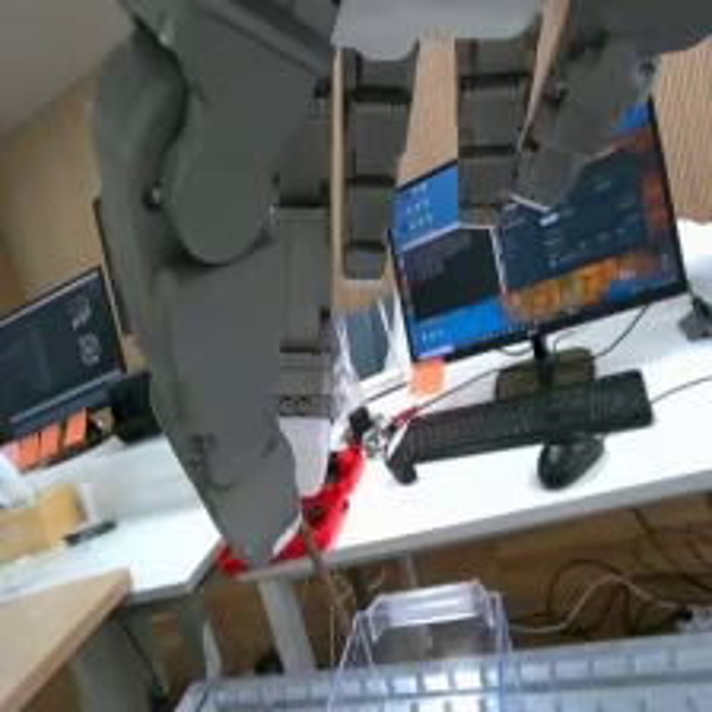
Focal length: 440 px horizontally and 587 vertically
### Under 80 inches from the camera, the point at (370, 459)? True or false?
true

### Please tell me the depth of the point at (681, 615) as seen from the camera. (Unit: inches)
47.6 inches

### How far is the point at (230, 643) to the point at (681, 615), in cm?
165.3 centimetres

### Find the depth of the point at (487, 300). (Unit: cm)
93.8 centimetres

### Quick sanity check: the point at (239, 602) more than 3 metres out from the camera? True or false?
false

